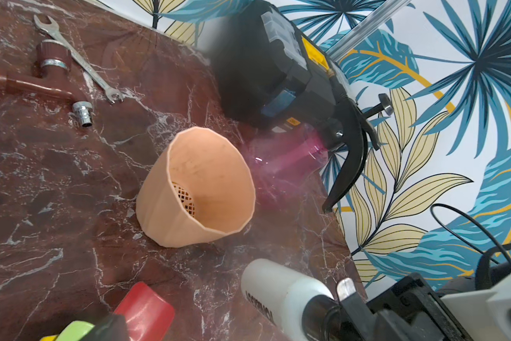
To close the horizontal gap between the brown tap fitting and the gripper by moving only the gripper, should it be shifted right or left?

Left.

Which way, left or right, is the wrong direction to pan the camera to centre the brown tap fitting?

Right.

